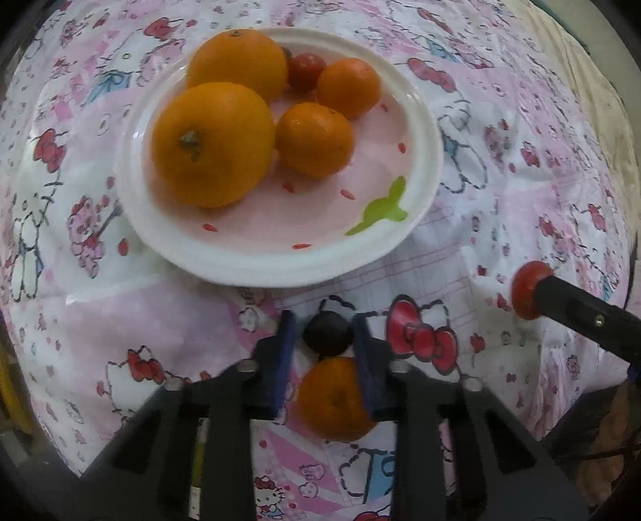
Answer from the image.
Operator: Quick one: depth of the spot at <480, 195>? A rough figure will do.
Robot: 6 inches.
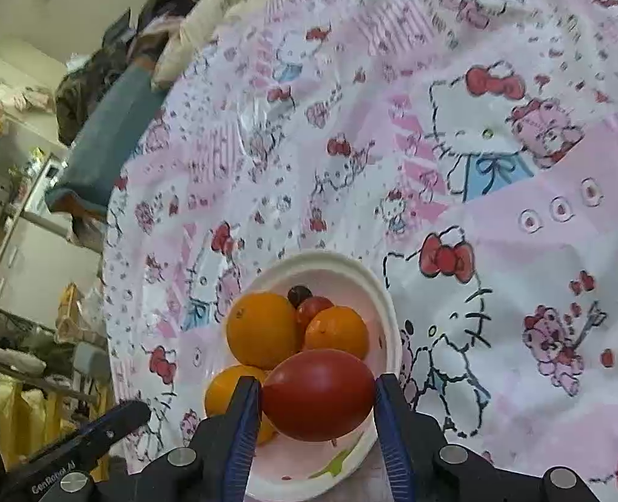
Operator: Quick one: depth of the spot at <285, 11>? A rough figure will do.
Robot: 22 inches.
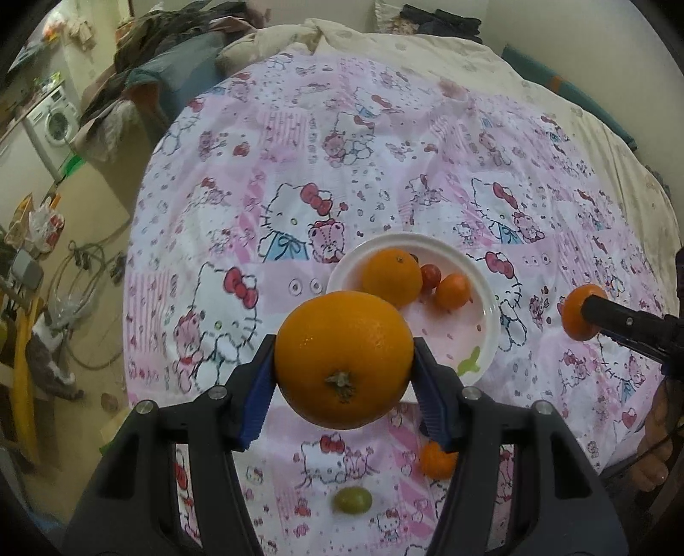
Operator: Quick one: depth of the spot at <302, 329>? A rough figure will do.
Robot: 4 inches.
